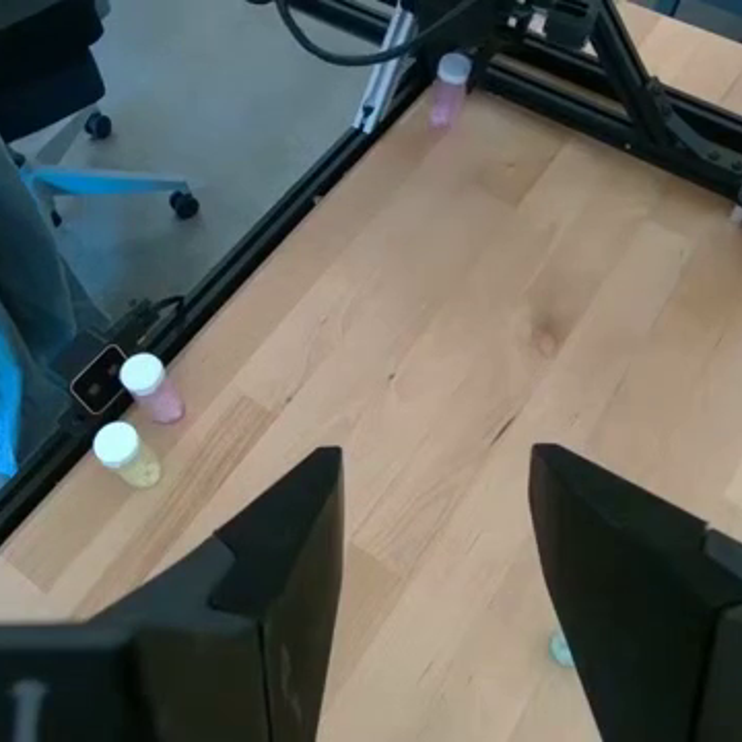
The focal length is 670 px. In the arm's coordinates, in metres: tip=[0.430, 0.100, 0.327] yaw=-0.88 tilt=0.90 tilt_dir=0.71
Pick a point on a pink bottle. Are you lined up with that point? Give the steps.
Pink bottle: pixel (143, 374)
Spot straight below the gripper: (409, 681)
Offset right in the picture ≈ -0.169 m
Offset up in the picture ≈ 0.172 m
Picture right, in the arm's axes = (cos(yaw), sin(yaw)) = (cos(-0.88), sin(-0.88)) = (0.637, -0.771)
Picture up, in the arm's axes = (-sin(yaw), cos(yaw)) = (0.771, 0.637)
Move = offset right × picture right + offset up × picture up = -0.169 × (0.637, -0.771) + 0.172 × (0.771, 0.637) = (0.025, 0.240) m
Goal = tip + move = (0.430, 0.100) + (0.025, 0.240) = (0.455, 0.340) m
Distance to move = √(0.025² + 0.240²) = 0.241 m
Lined up (within 0.02 m)? 0.241 ≥ 0.02, so no
